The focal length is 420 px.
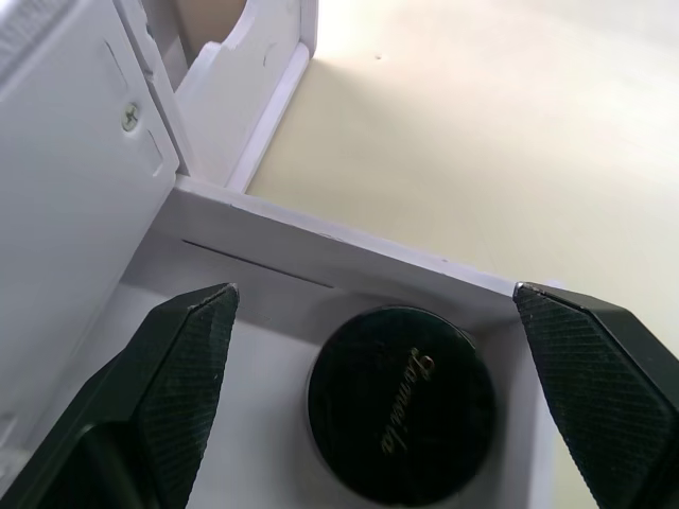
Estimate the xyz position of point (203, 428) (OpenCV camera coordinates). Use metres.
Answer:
(-0.025, 0.032, 0.076)

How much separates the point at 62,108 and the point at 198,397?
0.177 ft

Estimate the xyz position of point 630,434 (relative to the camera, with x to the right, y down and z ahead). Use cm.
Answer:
(4.3, 2.7, 6.1)

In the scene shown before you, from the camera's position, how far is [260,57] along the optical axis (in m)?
0.150

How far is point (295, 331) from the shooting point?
0.436 ft

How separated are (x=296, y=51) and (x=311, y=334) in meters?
0.124

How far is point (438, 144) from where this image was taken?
7.54 inches

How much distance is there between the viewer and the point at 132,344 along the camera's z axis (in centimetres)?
6.6

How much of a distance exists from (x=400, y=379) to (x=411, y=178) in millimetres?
102

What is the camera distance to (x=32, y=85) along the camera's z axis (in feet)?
0.202

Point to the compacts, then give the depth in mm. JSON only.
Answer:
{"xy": [402, 403], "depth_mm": 102}

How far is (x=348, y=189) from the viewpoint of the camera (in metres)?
0.178

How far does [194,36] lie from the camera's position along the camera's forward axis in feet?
0.503

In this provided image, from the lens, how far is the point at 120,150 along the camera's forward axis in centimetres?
8.4

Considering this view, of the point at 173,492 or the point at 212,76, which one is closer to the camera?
the point at 173,492

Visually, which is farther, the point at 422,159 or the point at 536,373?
the point at 422,159

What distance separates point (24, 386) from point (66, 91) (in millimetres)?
54
